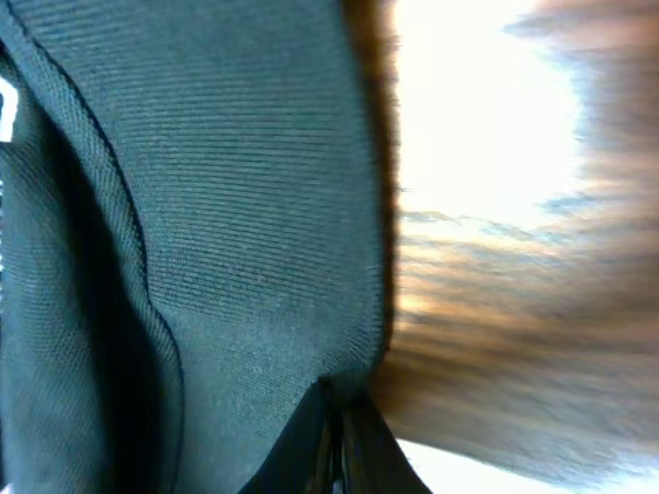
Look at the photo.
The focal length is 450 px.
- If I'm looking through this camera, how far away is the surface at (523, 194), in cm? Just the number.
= 6.3
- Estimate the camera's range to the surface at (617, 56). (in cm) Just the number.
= 5.2
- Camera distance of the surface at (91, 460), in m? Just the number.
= 0.103
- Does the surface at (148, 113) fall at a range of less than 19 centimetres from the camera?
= Yes.
